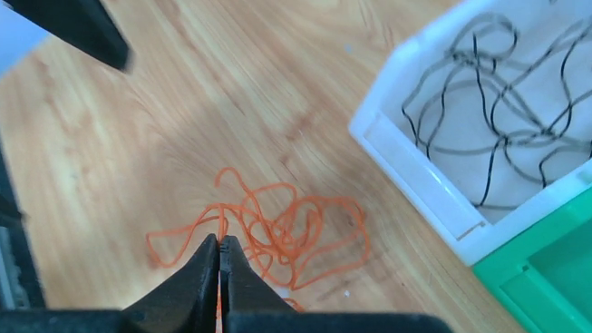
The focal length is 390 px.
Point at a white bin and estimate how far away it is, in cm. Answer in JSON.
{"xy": [563, 14], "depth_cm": 24.5}
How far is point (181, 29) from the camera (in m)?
0.413
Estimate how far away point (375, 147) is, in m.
0.264
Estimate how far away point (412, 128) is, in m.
0.283
